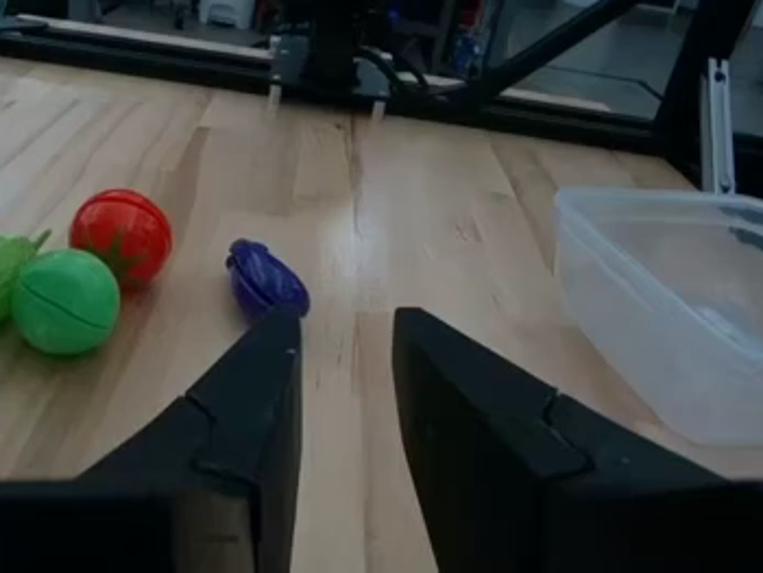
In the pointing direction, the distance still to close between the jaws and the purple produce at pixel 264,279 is 24.1 cm.
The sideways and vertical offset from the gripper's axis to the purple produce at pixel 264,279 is 2.2 cm left and 9.9 cm down.
